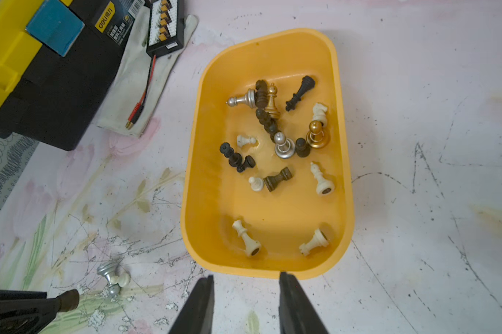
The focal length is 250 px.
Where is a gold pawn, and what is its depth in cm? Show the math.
Location: (271, 109)
Opposite edges: (269, 86), (273, 119)
Size in pixels = sqrt((273 - 269)^2 + (119 - 86)^2) = 33 px
Real size ≈ 4.0 cm
Distance from the camera = focal length * real size / size in pixels = 250 * 4.0 / 33 = 30.3 cm
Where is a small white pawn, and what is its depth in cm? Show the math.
Location: (252, 244)
Opposite edges: (239, 220), (255, 254)
Size in pixels = sqrt((255 - 239)^2 + (254 - 220)^2) = 38 px
Real size ≈ 4.0 cm
Distance from the camera = focal length * real size / size in pixels = 250 * 4.0 / 38 = 26.3 cm
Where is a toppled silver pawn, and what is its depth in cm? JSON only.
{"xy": [247, 98], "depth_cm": 32.6}
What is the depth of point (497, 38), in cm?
26.0
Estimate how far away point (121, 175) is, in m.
0.398
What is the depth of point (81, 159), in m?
0.450
